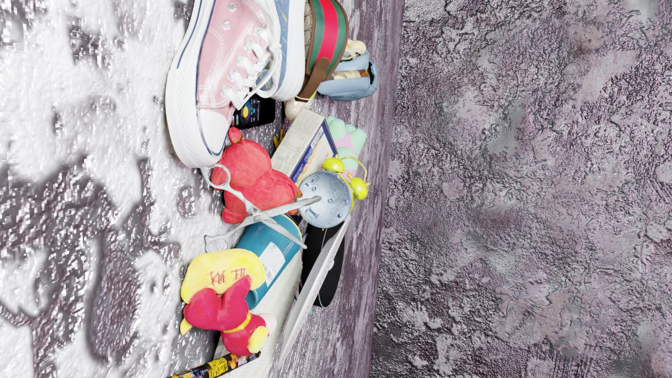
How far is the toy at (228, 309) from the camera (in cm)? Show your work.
Opposite edges: (236, 248), (236, 355)
True size ≈ 11.5 cm
Size in pixels = 355 − 248 = 107 px
Focal length ≈ 480 px
Depth = focal length × true size / size in pixels = 480 × 11.5 / 107 = 51.6 cm
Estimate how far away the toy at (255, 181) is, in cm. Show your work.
Opposite edges: (231, 127), (263, 210)
True size ≈ 10.3 cm
Size in pixels = √((263 − 231)² + (210 − 127)²) = 89 px
Depth = focal length × true size / size in pixels = 480 × 10.3 / 89 = 55.6 cm
